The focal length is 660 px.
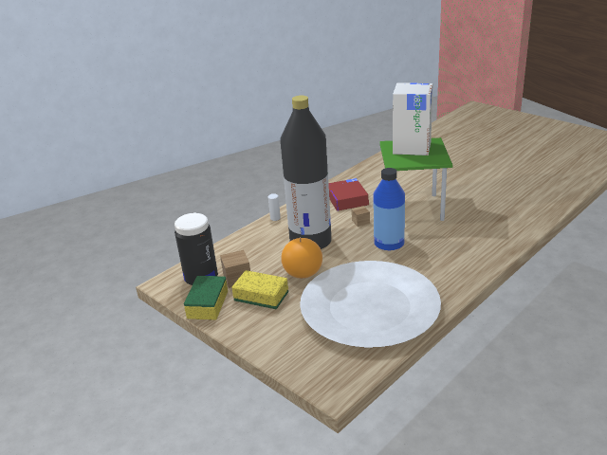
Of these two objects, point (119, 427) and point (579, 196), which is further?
point (119, 427)

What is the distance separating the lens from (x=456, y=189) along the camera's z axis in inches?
59.79

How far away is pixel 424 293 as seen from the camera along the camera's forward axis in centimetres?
117.2

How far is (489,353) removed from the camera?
228.4 centimetres

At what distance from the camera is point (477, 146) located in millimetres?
1707

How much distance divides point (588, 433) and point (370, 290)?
1.16m

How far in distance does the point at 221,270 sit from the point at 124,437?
3.431 feet

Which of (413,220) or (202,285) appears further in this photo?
(413,220)

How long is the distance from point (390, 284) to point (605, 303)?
5.242ft

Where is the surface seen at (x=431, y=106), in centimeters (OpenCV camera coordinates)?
(26.1, -24.8, 134.4)

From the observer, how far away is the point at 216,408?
2.15 m

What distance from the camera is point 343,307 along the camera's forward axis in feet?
3.83

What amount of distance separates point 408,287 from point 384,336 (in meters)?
0.14

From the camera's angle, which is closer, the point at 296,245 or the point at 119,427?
the point at 296,245

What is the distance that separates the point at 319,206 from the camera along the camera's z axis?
1290 millimetres

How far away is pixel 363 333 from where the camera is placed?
1101mm

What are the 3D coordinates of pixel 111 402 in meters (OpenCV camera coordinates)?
(-0.646, 0.589, 2.208)
